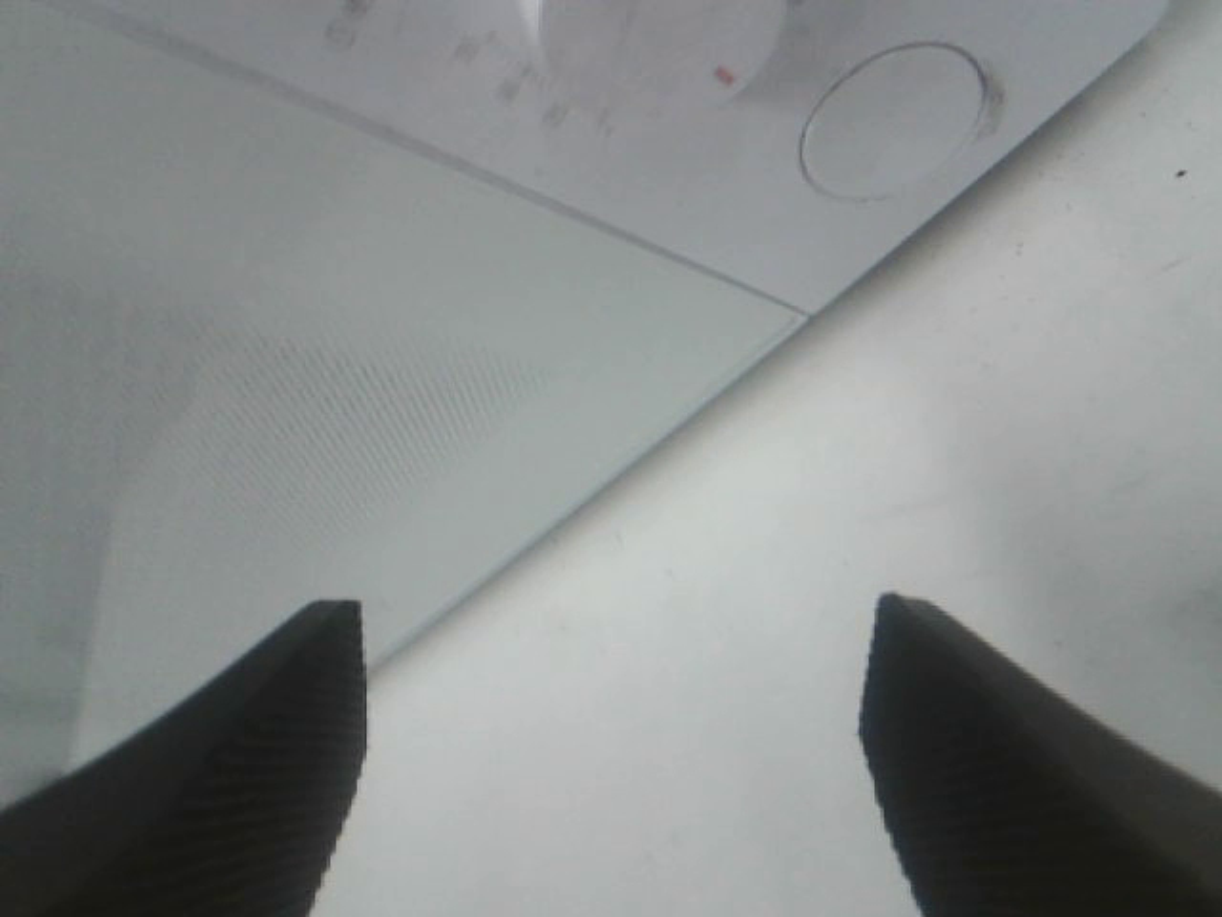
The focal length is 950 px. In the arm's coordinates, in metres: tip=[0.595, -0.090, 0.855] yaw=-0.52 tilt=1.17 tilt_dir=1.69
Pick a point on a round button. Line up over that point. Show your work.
Round button: at (902, 119)
Going straight down, the gripper lands at: (1045, 741)
Error right in the image: about 0.027 m (measured in the arm's xy plane; from this camera angle, the point appears left of the landing spot)
Error up in the image: about 0.098 m
Image right, in the arm's axes = (cos(yaw), sin(yaw)) = (cos(-0.52), sin(-0.52)) = (0.868, -0.497)
Image up, in the arm's axes = (-sin(yaw), cos(yaw)) = (0.497, 0.868)
Move = error right * image right + error up * image up = 0.027 * (0.868, -0.497) + 0.098 * (0.497, 0.868) = (0.072, 0.072) m
Target = tip + move = (0.595, -0.090) + (0.072, 0.072) = (0.667, -0.018) m
Length of the move = sqrt(0.072^2 + 0.072^2) = 0.102 m
Lined up to begin with (within 0.02 m)? 0.102 >= 0.02, so no
